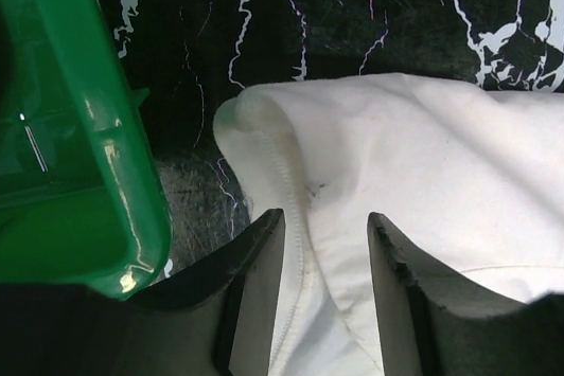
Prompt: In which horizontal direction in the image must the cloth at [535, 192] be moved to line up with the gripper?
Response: left

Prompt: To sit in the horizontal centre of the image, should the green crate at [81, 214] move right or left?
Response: right

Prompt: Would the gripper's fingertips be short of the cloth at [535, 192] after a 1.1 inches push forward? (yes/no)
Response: yes

